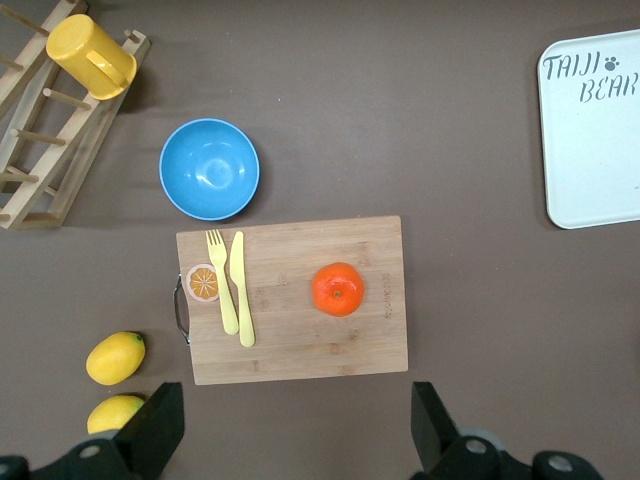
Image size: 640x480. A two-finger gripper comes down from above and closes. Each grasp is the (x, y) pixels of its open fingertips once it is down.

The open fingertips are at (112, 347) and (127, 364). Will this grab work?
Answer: No

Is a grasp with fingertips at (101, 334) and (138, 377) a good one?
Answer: Yes

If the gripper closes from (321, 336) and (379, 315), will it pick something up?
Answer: No

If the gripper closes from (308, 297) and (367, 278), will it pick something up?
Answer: Yes

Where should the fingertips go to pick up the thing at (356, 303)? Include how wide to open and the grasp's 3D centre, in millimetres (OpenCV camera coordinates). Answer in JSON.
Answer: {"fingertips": [[306, 293], [369, 283]], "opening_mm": 90, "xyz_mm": [20, 62, 542]}

